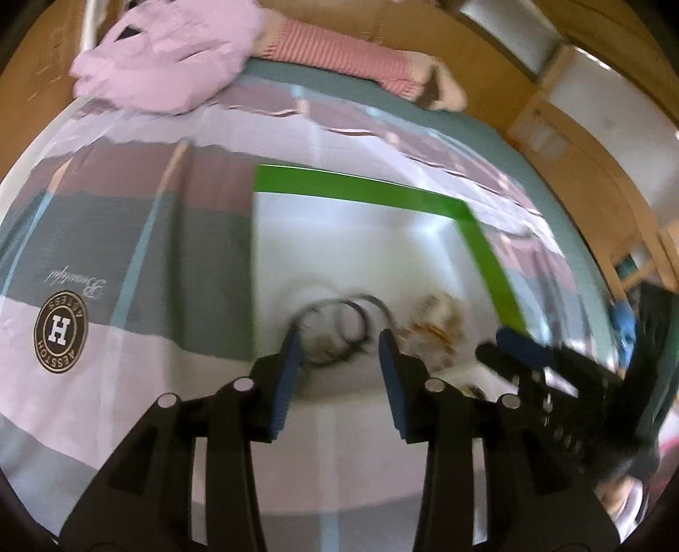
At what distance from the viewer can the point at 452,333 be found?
266 mm

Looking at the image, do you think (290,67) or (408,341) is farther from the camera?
(290,67)

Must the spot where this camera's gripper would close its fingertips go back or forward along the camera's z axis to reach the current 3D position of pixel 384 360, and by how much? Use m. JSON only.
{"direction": "back", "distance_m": 0.026}

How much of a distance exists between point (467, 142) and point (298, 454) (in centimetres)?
96.6

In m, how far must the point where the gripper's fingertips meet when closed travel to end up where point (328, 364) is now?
0.093

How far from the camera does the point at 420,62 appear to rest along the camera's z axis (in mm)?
718

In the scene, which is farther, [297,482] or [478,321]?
[478,321]

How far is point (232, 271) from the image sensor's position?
0.746 ft

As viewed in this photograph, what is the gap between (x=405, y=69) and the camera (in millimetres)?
718

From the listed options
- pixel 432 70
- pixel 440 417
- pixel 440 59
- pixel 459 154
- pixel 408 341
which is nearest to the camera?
pixel 440 417

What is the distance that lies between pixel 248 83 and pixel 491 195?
64.1 centimetres

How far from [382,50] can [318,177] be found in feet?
2.830

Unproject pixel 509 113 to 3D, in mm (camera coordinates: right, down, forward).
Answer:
(1035, -952, 1124)

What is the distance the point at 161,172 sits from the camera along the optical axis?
256 millimetres

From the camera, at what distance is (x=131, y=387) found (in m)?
0.140

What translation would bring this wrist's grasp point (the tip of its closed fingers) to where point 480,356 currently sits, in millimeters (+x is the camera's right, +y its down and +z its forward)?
(93, 22, 17)

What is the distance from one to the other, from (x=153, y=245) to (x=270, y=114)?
1.082 ft

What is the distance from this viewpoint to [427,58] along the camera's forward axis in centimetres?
72.6

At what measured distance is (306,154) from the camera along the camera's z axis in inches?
14.33

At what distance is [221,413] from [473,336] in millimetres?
303

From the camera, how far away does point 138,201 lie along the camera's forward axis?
0.224m

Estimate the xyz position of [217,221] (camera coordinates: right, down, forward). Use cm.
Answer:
(-12.9, -5.1, 24.9)

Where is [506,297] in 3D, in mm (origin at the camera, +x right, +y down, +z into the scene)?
(191, 32, 255)

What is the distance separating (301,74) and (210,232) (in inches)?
25.03

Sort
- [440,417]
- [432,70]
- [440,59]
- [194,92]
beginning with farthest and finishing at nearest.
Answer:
[440,59], [432,70], [194,92], [440,417]

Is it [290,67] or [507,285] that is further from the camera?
[290,67]

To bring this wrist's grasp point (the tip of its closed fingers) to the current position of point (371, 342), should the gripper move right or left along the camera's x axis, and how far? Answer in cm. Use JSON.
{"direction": "right", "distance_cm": 3.0}
